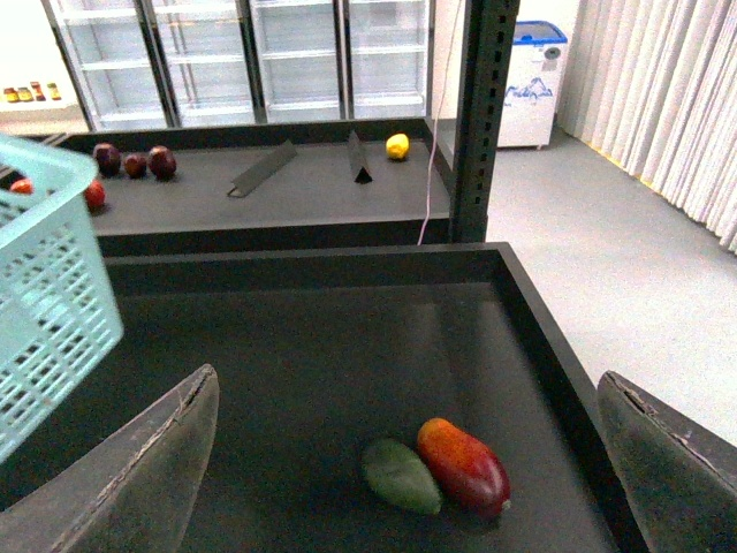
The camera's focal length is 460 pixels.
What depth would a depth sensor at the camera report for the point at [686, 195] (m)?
2.53m.

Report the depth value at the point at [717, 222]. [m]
2.33m.

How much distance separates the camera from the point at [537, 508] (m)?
0.48m.

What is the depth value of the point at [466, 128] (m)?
0.75m.

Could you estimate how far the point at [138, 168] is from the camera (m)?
1.33m.

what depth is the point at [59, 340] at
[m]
0.39m.

